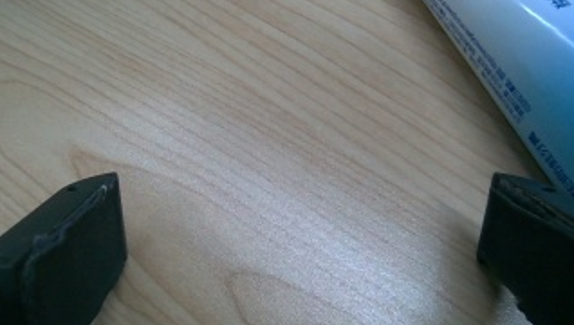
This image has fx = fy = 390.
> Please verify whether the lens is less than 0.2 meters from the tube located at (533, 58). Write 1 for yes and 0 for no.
1
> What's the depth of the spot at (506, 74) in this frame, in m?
~0.108 meters
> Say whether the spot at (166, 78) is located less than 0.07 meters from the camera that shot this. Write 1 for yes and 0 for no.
0
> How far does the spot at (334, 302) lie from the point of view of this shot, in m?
~0.095 meters
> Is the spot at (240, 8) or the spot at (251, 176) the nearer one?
the spot at (251, 176)
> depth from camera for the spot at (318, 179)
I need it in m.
~0.110 meters
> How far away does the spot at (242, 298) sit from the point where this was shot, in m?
~0.094 meters
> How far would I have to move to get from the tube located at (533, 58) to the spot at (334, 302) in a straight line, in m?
~0.079 meters
